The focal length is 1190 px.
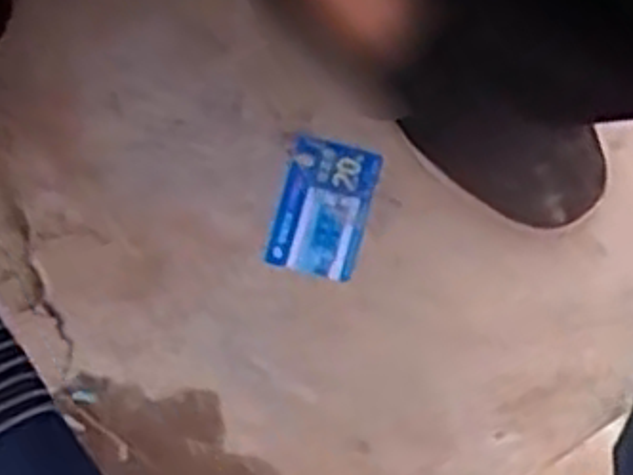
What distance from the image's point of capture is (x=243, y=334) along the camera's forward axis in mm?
697

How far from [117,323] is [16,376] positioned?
0.848ft

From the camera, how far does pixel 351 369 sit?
0.695 m

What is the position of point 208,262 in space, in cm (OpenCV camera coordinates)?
(-6.4, 1.5, 71.2)

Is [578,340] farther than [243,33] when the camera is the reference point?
No

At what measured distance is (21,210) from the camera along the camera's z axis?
0.731 m

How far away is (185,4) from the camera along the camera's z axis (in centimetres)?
77.2

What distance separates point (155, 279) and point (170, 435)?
0.093 metres

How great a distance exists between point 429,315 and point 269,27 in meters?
0.215

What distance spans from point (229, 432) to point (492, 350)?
16.0 cm

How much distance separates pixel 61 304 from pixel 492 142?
27.5cm

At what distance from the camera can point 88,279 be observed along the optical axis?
0.717 m

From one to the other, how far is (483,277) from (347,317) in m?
0.084

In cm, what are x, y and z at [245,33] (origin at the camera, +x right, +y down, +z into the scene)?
(-4.6, -13.2, 76.5)

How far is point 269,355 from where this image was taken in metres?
0.693

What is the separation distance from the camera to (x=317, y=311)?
0.707 meters

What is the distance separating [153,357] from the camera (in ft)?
2.301

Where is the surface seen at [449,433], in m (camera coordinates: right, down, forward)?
(0.076, 0.112, 0.681)

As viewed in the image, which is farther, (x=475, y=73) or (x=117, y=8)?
(x=117, y=8)

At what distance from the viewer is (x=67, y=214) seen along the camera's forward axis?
0.727 metres
